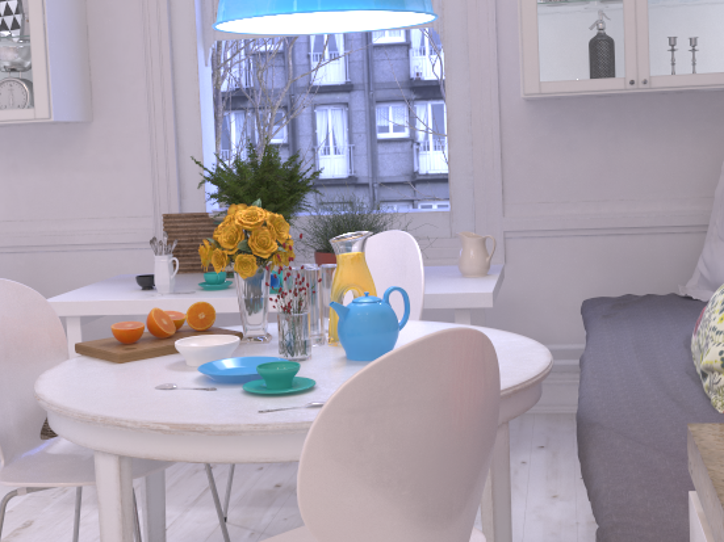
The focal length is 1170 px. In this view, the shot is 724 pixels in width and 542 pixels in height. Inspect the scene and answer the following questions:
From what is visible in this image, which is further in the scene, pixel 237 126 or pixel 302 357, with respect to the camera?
pixel 237 126

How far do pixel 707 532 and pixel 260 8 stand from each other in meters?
1.94

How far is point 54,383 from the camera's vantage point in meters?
2.49

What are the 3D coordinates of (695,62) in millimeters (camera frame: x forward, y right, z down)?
(4052, 1170, -732)

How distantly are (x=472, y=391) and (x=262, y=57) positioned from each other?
662 cm

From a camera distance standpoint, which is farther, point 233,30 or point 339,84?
point 339,84

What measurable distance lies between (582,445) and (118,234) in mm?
2915

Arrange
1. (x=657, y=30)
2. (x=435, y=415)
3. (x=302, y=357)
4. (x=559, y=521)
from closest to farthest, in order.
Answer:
1. (x=435, y=415)
2. (x=302, y=357)
3. (x=559, y=521)
4. (x=657, y=30)

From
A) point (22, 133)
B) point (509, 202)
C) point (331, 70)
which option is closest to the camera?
point (509, 202)

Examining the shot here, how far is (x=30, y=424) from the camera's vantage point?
8.94ft

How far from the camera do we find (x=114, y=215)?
4.90 m

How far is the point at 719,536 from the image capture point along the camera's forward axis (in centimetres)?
89

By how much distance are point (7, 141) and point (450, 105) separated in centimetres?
189

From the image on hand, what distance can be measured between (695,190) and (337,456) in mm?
3219

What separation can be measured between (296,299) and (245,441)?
0.61 m

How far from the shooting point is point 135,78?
189 inches

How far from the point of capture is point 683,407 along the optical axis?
8.63 ft

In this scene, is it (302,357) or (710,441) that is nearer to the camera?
(710,441)

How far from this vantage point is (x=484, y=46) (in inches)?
179

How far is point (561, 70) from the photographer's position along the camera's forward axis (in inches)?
163

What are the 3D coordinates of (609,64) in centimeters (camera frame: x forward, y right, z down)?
(411, 88, -73)

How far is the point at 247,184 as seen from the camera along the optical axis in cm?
415

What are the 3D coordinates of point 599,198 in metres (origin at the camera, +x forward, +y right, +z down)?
(4.56, 0.93, -0.28)
